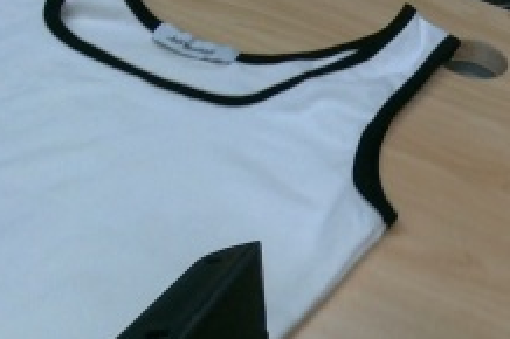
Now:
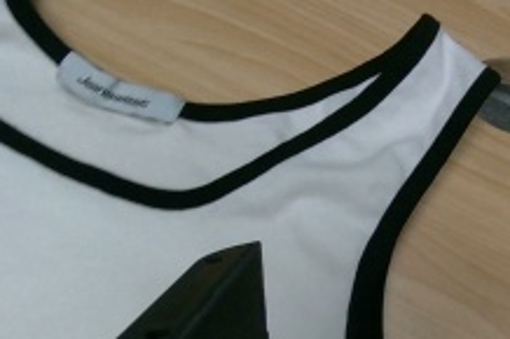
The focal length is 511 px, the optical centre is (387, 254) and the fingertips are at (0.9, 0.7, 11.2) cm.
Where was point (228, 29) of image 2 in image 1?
[268, 18]
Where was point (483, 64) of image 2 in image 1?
[448, 34]
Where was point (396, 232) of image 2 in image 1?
[388, 120]
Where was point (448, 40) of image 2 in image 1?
[422, 21]
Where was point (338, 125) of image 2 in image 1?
[346, 64]
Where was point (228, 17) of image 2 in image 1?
[268, 12]
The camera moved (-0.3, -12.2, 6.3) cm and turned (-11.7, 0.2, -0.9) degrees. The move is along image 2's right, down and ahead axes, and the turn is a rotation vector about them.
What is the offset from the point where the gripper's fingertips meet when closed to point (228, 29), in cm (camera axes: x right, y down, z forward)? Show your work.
Match in image 1: (268, 18)
Lens distortion: small
With the camera's turn undone = (268, 18) rotated by (11.7, -0.2, 0.9) degrees = (256, -127)
Disparity in y = -127 − 29 = -156 px
Pixels from centre = -127 − 254 = -381 px
Depth = (focal length × move down − pixels from centre × move ahead) / disparity = (511 × (-12.2) − (-381) × 6.3) / (-156) = (-6234.2 − (-2400.3)) / (-156) = -3833.9 / (-156) = 24.6 cm
Right of the camera = (x − centre x) × depth / focal length = (228 − 387) × 24.6 / 511 = -7.7 cm
Down from the camera = (y − centre y) × depth / focal length = (29 − 254) × 24.6 / 511 = -10.8 cm
Offset = (right, down, depth) − fingertips = (-7.7, -10.8, 24.6) − (0.9, 0.7, 11.2) = (-8.6, -11.5, 13.4) cm
Between the fingers? no
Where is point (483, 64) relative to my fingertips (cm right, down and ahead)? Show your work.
Match in image 1: (448, 34)
Lens distortion: small
With the camera's turn undone = (448, 34) rotated by (11.7, -0.2, 0.9) degrees = (458, -102)
Disparity in y = -102 − 64 = -166 px
Pixels from centre = -102 − 254 = -356 px
Depth = (focal length × move down − pixels from centre × move ahead) / disparity = (511 × (-12.2) − (-356) × 6.3) / (-166) = (-6234.2 − (-2242.8)) / (-166) = -3991.4 / (-166) = 24.0 cm
Right of the camera = (x − centre x) × depth / focal length = (483 − 387) × 24.0 / 511 = 4.5 cm
Down from the camera = (y − centre y) × depth / focal length = (64 − 254) × 24.0 / 511 = -8.9 cm
Offset = (right, down, depth) − fingertips = (4.5, -8.9, 24.0) − (0.9, 0.7, 11.2) = (3.6, -9.6, 12.8) cm
Between the fingers? no
